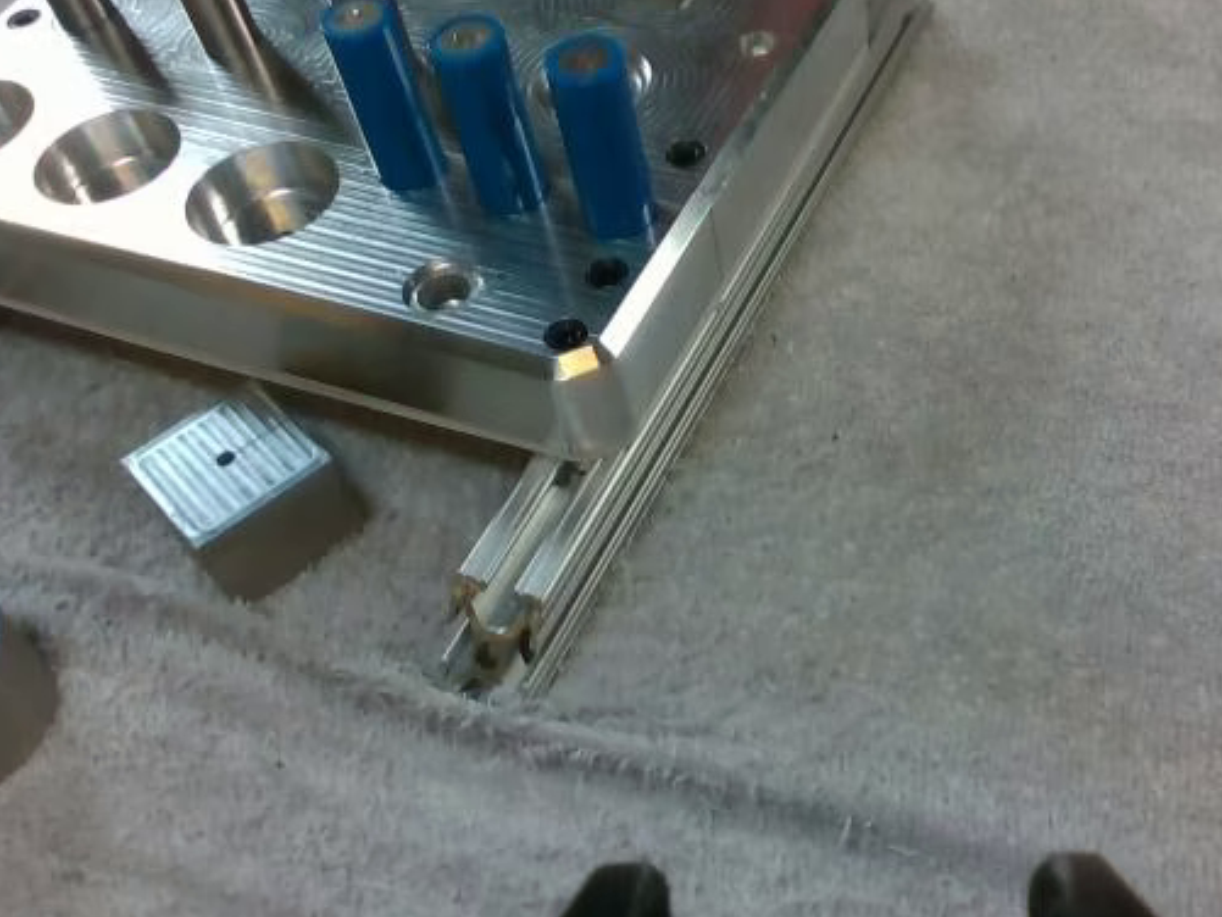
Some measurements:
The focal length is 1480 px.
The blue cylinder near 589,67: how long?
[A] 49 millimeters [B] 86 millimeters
[A] 49 millimeters
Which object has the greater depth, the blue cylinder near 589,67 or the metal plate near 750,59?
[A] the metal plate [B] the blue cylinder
[A] the metal plate
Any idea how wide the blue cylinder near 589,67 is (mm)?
17 millimeters
